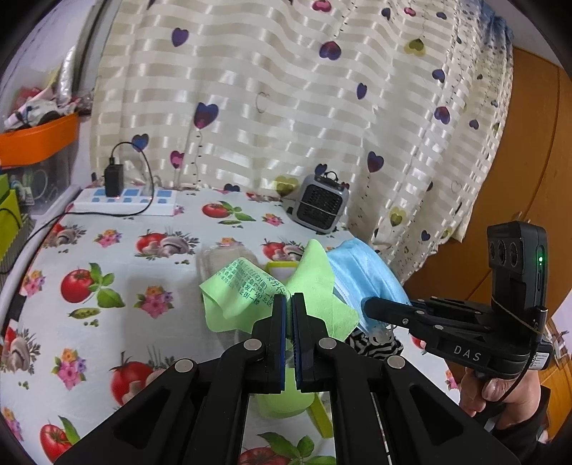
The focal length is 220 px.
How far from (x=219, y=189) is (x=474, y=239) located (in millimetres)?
1074

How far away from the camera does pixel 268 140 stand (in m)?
0.519

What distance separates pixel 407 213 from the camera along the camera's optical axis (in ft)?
2.454

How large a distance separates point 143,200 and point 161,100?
235 millimetres

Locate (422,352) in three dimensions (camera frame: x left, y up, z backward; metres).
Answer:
(-0.268, -0.214, -0.332)

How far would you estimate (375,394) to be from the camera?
6.2 cm

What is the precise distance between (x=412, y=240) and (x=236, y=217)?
823 mm

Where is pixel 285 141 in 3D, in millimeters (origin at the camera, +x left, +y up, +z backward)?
(0, 269, -537)

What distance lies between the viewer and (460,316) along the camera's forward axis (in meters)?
0.142

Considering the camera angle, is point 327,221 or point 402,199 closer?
point 327,221

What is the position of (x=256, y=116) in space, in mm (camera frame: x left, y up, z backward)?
(69, 299, -457)

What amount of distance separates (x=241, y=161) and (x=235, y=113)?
0.133 m

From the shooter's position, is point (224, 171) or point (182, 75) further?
point (224, 171)

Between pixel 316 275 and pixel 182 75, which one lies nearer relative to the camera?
pixel 316 275

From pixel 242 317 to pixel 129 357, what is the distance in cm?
19.2

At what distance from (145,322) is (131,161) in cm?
41.4

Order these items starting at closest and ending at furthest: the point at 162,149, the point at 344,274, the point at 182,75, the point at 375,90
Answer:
the point at 344,274
the point at 182,75
the point at 162,149
the point at 375,90

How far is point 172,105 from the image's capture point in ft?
1.245

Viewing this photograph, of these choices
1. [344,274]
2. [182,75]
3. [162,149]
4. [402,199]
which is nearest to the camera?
[344,274]

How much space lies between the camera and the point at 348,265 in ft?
0.571

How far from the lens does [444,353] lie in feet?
0.319

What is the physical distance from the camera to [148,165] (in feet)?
1.493

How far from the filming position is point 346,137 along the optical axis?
57.5 centimetres
